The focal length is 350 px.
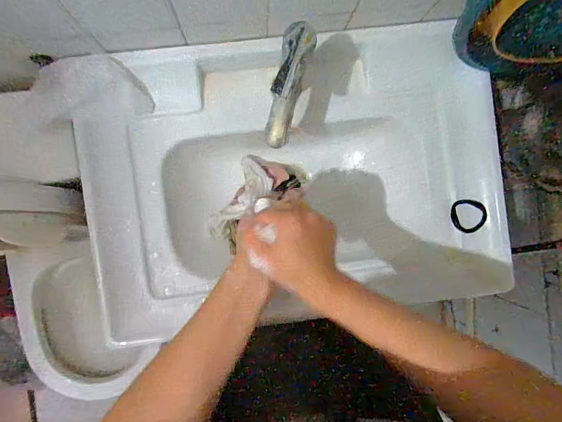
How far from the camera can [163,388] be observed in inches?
11.90

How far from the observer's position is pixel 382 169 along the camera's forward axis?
0.590 m

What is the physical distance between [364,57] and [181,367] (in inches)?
18.38

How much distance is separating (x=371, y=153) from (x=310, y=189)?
0.120 m

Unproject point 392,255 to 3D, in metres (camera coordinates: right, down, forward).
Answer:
(0.183, 0.072, 0.583)

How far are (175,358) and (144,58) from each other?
0.388m

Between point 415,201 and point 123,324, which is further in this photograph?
point 415,201

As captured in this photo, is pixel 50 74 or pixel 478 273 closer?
pixel 50 74

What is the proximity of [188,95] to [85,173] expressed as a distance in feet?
0.586

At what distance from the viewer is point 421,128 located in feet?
1.778

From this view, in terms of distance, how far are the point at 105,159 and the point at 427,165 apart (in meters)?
0.475

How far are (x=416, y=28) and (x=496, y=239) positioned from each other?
1.063 ft

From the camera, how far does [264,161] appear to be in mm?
608

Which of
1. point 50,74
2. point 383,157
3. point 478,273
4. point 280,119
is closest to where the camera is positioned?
point 280,119

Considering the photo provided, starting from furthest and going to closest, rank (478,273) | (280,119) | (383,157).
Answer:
(383,157)
(478,273)
(280,119)

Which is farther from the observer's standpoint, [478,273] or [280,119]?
[478,273]

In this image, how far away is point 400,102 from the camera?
54.6 cm

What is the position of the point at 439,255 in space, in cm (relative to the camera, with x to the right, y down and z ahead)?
(24.4, 6.8, 54.8)

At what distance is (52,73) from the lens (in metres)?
0.474

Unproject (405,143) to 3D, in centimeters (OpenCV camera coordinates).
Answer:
(19.7, -10.7, 56.1)

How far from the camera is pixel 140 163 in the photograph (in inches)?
20.29

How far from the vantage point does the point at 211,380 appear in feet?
1.057

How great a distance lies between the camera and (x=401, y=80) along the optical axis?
0.532 m
